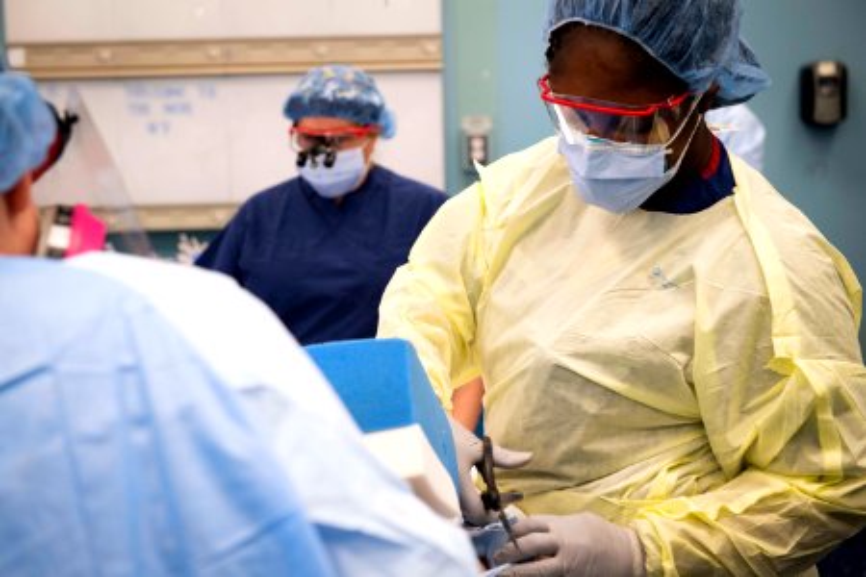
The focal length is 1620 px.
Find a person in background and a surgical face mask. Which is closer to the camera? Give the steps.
Person in background: at (328, 214), depth ~ 282.4 cm
Surgical face mask: at (620, 170), depth ~ 193.0 cm
Compare the depths: 193.0 < 282.4
Closer to the camera: surgical face mask
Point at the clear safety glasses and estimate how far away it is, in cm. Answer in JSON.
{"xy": [616, 118], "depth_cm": 193.0}
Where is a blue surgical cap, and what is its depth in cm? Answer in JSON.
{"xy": [341, 99], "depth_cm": 284.5}
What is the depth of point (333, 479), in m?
1.497
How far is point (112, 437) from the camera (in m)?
1.463
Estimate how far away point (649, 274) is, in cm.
193.6
